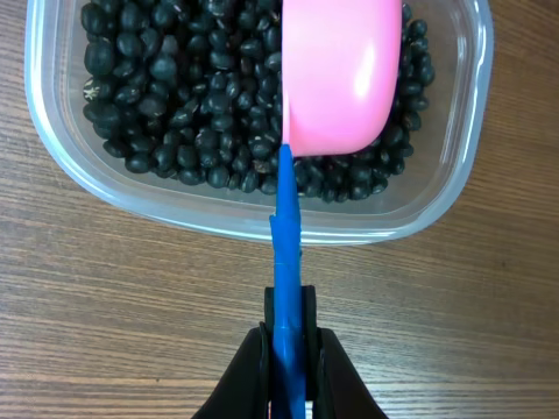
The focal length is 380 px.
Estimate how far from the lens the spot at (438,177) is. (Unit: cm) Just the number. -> 15.3
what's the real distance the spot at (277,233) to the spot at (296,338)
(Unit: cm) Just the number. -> 2.5
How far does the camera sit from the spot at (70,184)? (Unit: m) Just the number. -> 0.186
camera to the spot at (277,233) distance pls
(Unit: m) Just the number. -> 0.094
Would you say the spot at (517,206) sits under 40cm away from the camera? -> yes
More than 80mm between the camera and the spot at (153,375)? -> yes
